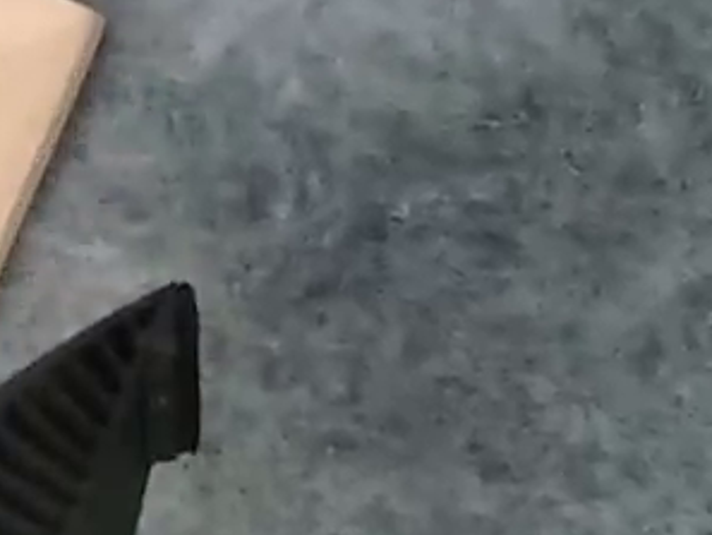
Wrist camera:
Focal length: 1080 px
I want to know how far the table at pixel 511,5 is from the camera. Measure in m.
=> 0.143 m from the camera.
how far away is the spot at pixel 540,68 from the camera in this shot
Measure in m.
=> It's roughly 0.145 m from the lens.
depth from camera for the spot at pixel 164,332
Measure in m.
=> Its depth is about 0.119 m.
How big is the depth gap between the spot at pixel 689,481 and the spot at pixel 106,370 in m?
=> Looks like 0.042 m.
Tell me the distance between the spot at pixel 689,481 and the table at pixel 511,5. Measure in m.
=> They're about 0.069 m apart.
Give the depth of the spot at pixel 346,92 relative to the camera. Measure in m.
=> 0.142 m.
